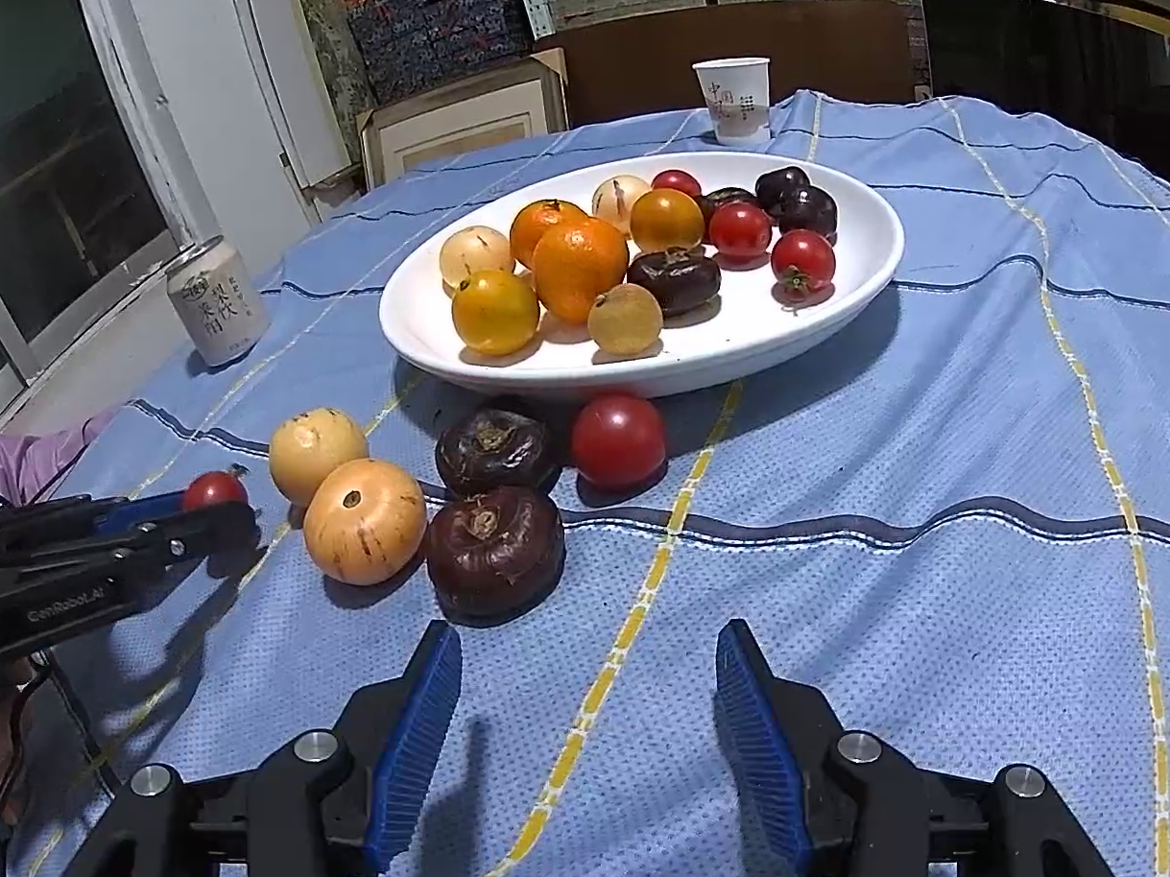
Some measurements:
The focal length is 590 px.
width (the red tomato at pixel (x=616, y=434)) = 1.2 inches
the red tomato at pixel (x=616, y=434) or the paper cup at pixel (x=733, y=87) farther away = the paper cup
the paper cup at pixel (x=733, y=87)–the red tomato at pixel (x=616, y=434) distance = 17.6 inches
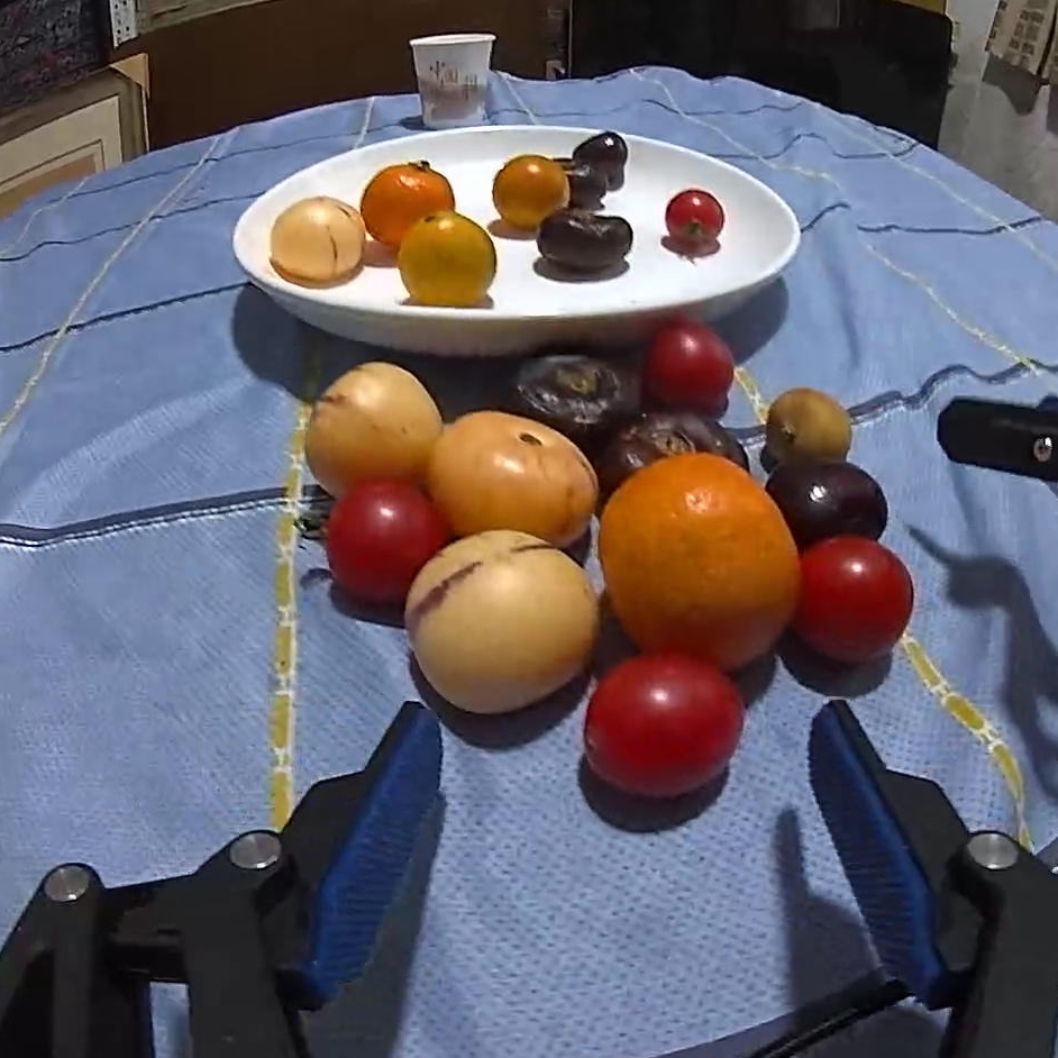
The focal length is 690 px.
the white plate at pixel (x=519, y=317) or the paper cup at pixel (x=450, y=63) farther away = the paper cup
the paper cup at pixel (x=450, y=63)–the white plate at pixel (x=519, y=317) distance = 17.2 inches
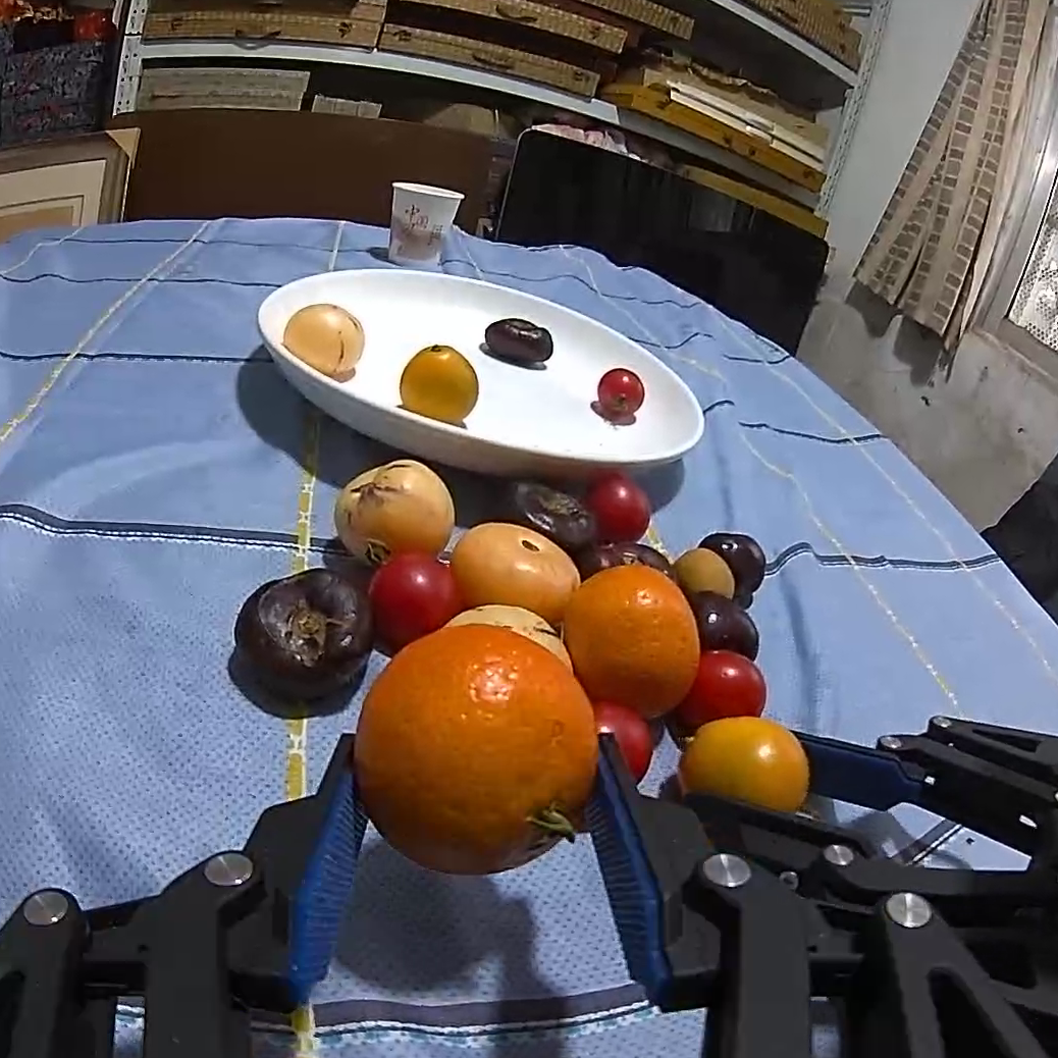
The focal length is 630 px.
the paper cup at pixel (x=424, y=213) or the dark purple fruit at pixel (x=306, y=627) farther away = the paper cup
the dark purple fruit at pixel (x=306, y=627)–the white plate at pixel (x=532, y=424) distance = 8.0 inches
